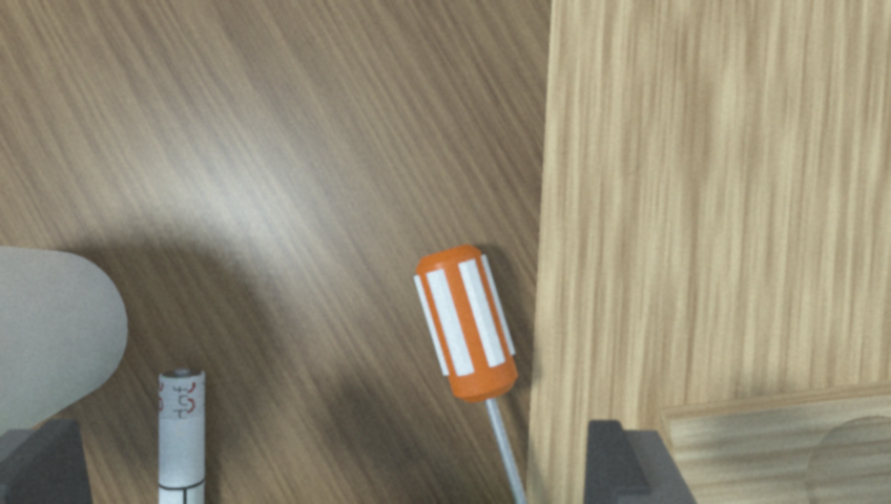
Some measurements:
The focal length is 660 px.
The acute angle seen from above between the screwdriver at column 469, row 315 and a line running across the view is 73 deg.
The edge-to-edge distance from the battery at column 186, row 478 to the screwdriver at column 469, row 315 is 8.0 cm.
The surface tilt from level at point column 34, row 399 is 84 deg.
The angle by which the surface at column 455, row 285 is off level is 6 deg.
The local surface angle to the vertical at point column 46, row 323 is 6 deg.
